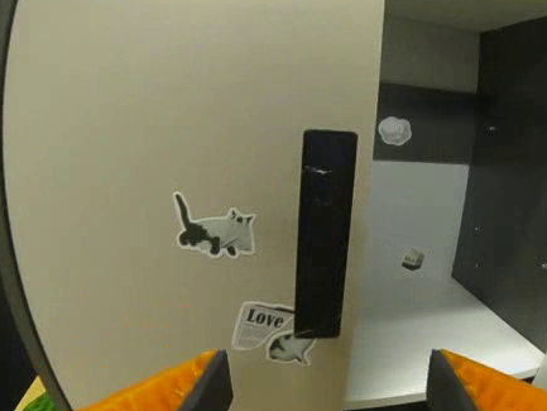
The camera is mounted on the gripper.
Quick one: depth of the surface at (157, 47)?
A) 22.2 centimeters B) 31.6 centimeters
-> A
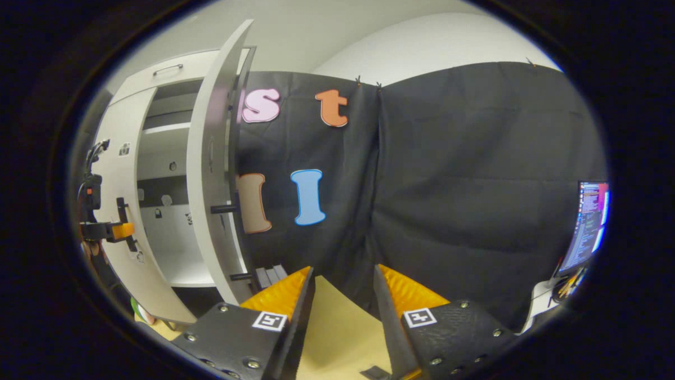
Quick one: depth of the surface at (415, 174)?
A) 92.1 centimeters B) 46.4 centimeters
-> B
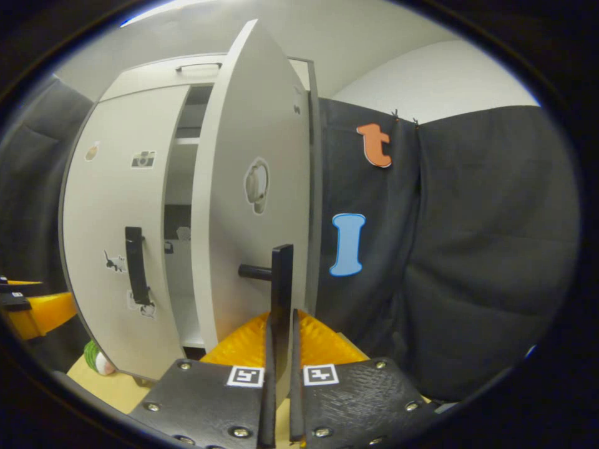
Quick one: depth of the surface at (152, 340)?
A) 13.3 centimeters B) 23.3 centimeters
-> A
